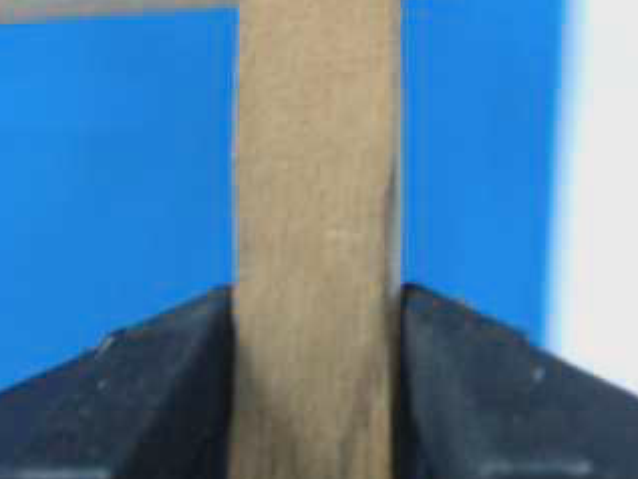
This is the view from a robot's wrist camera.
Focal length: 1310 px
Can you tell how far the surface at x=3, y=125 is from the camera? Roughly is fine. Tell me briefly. Close to 34cm.
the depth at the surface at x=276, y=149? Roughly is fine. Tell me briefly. Somewhere near 14cm.
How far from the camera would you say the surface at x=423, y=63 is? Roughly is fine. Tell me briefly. Roughly 33cm from the viewpoint.
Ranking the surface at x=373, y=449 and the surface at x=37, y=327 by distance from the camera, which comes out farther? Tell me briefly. That's the surface at x=37, y=327.
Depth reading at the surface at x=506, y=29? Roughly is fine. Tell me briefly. Approximately 33cm.
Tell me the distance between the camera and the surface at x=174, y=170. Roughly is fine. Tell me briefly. Approximately 33cm.
